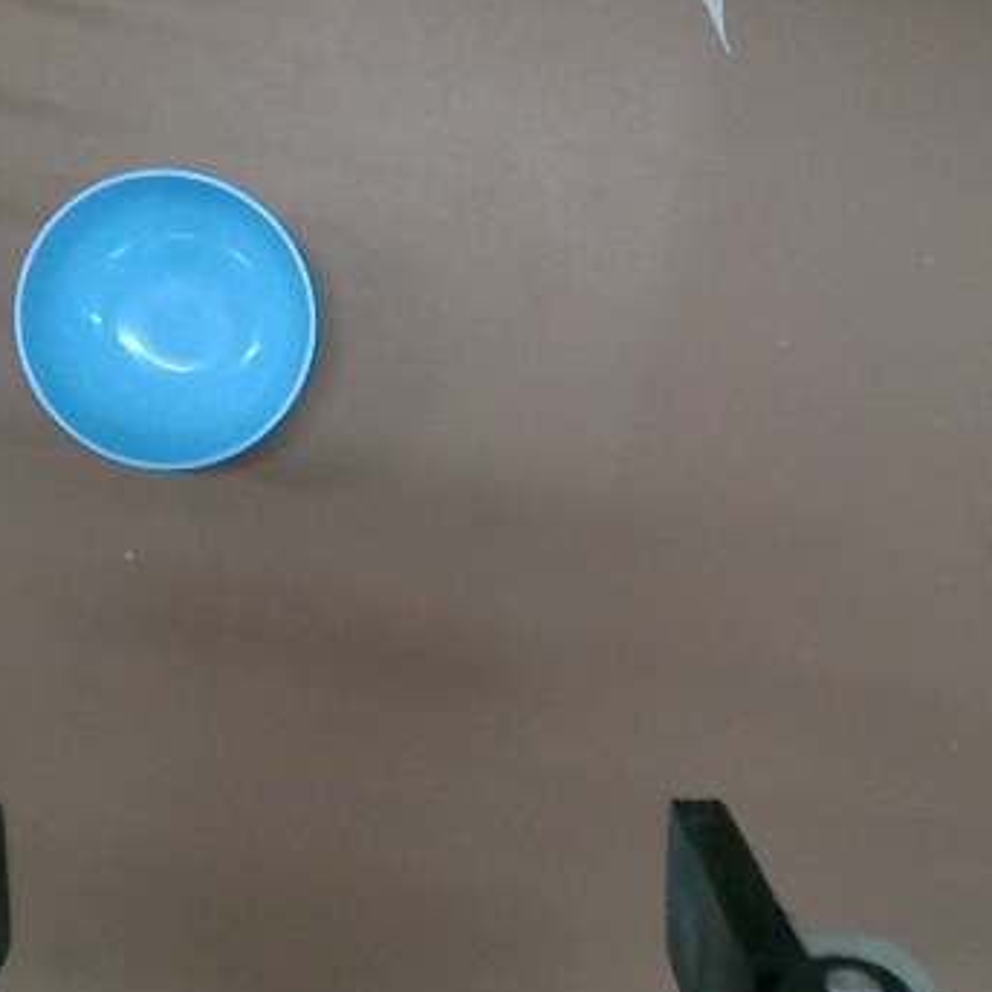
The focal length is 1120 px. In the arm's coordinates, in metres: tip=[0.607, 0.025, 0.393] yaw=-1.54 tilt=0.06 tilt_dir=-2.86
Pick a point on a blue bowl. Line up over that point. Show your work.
Blue bowl: pixel (166, 313)
Going straight down, the gripper lands at: (380, 411)
Offset right in the image ≈ -0.101 m
Offset up in the image ≈ 0.052 m
Image right, in the arm's axes = (cos(yaw), sin(yaw)) = (cos(-1.54), sin(-1.54)) = (0.031, -1.000)
Image up, in the arm's axes = (-sin(yaw), cos(yaw)) = (1.000, 0.031)
Move = offset right × image right + offset up × image up = -0.101 × (0.031, -1.000) + 0.052 × (1.000, 0.031) = (0.049, 0.103) m
Goal = tip + move = (0.607, 0.025) + (0.049, 0.103) = (0.656, 0.128) m
Length of the move = √(0.049² + 0.103²) = 0.114 m
Lined up before the move (within 0.02 m)? 0.114 ≥ 0.02, so no
